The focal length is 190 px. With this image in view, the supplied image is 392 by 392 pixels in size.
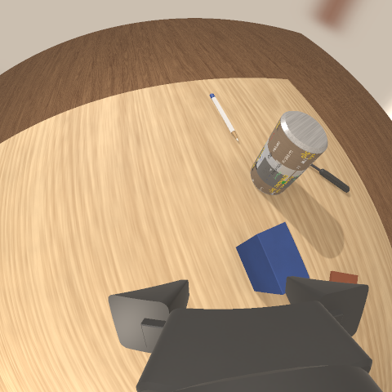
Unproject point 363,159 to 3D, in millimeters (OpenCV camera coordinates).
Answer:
(1919, -432, 1629)

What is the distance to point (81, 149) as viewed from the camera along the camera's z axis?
0.30 metres

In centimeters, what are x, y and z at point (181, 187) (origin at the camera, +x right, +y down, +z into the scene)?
(-2.1, -1.2, 28.1)

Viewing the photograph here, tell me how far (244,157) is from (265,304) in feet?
0.75

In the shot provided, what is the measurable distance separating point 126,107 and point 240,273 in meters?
0.36

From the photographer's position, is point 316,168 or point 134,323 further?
point 316,168

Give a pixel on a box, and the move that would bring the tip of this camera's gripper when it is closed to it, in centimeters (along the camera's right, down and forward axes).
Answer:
(271, 260), offset (4.2, -0.3, 4.5)

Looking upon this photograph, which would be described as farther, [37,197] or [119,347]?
[37,197]

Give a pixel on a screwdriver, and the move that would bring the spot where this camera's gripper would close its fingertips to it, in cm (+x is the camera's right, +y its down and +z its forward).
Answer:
(333, 179), offset (22.5, -9.5, 17.6)

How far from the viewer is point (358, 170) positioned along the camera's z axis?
61.05 inches

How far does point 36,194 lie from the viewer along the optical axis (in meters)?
0.26

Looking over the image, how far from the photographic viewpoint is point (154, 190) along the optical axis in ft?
0.91

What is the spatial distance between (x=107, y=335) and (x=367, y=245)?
0.46 meters

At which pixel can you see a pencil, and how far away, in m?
(224,116), 0.336 m

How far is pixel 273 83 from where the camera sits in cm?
42.2

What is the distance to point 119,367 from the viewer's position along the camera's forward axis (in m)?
0.17

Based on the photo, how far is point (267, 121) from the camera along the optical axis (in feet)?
1.16

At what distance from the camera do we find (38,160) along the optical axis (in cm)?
28.4

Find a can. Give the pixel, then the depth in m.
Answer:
(288, 152), 0.194 m

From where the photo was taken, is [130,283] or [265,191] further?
[265,191]

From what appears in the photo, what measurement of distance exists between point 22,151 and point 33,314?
1.019 ft
